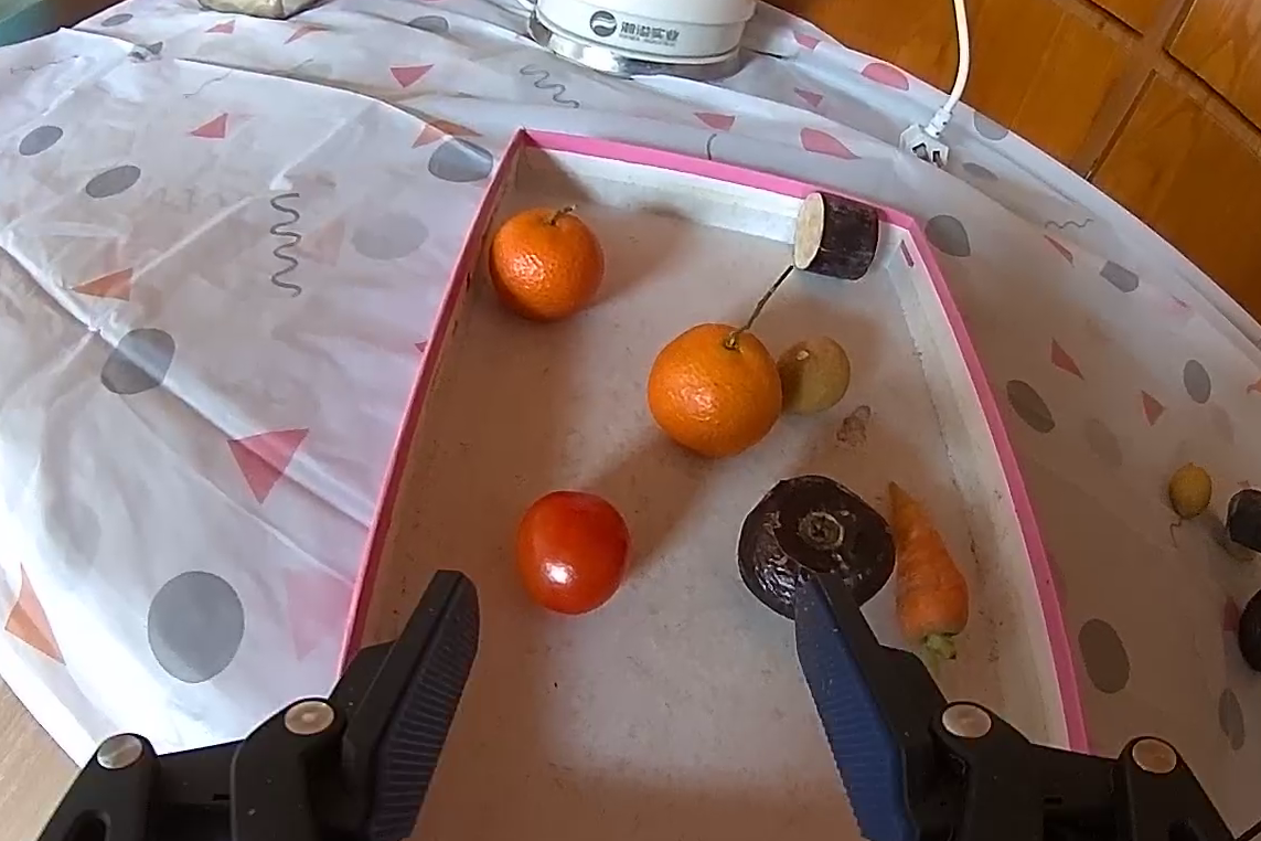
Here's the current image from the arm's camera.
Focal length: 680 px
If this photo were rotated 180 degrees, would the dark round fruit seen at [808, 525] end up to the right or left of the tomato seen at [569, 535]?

left

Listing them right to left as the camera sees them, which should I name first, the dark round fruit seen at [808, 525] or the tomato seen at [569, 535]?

the dark round fruit

